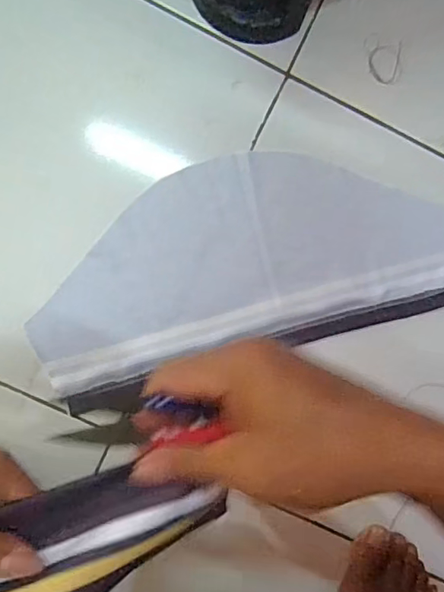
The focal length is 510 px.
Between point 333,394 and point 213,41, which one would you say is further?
point 213,41

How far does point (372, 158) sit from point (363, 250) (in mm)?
102

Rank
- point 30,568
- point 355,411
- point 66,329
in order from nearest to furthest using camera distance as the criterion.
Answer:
1. point 355,411
2. point 30,568
3. point 66,329

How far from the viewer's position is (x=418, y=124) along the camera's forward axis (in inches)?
22.17

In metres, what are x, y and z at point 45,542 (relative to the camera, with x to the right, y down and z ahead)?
(-0.084, 0.118, 0.245)

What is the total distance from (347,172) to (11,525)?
0.447 metres

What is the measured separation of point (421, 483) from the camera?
0.211m

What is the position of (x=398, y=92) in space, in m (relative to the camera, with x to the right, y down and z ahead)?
(0.191, -0.221, 0.558)

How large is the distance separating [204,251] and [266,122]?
5.88 inches

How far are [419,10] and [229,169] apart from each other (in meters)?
0.275

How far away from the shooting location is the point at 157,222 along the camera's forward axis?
1.677 feet

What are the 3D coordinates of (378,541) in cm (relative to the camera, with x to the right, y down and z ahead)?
(15.1, 23.7, 49.5)

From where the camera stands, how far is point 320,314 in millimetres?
524

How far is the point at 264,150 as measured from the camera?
0.531 metres

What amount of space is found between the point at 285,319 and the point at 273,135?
190mm

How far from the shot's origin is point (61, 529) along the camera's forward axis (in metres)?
0.246

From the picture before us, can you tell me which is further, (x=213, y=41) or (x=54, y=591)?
(x=213, y=41)

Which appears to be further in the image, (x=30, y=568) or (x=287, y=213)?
(x=287, y=213)

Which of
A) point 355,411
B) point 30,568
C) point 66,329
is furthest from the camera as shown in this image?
point 66,329

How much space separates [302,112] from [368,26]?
4.79 inches

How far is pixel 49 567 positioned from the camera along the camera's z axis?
244mm

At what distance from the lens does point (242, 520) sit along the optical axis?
53.0 centimetres

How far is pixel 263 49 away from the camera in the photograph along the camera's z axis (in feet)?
1.763
